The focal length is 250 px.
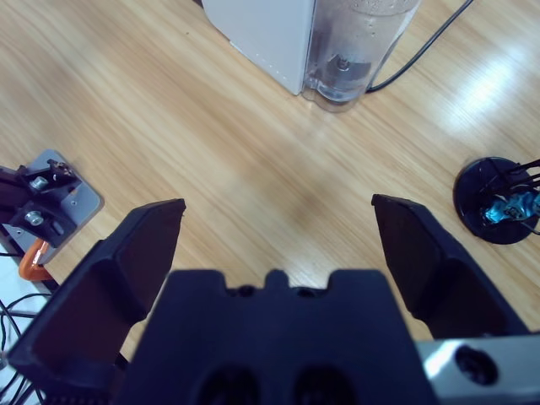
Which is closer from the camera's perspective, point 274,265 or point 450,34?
point 274,265

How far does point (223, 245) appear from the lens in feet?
1.008

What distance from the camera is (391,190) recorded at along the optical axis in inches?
12.50

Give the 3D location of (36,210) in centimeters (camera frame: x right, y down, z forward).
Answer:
(-26.9, -0.4, 27.5)

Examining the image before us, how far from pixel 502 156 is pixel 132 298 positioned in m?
0.432

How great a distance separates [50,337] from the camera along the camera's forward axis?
5.7 cm

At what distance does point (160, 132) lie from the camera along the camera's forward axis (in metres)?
0.330

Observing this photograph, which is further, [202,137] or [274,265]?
[202,137]

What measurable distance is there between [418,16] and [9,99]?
1.969 ft

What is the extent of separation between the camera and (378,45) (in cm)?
22.5

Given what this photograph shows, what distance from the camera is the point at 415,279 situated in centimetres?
8.9

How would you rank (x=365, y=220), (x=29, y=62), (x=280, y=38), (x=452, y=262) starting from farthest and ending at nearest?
1. (x=29, y=62)
2. (x=365, y=220)
3. (x=280, y=38)
4. (x=452, y=262)

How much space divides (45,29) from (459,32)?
611 millimetres

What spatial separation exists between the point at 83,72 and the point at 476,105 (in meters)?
0.544

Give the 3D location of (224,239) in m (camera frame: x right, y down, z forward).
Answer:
(-0.064, 0.031, 0.308)

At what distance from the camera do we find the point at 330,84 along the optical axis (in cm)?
28.6

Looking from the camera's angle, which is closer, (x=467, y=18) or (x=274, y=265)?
(x=274, y=265)

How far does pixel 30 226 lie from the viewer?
0.274 meters

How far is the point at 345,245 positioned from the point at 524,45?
404mm

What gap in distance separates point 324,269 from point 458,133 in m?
0.253

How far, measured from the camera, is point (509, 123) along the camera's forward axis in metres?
0.330

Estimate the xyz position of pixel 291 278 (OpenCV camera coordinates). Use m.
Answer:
(0.018, 0.077, 0.301)

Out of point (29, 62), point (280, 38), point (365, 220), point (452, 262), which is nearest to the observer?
point (452, 262)
